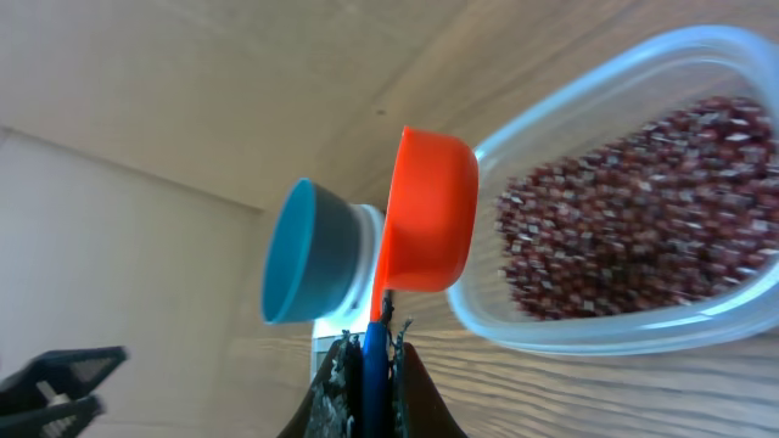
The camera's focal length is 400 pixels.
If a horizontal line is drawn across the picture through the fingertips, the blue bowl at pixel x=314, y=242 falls above it.
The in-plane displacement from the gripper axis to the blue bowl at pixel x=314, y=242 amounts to 2.8 in left and 4.3 in down.
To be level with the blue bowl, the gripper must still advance 10.3 in.
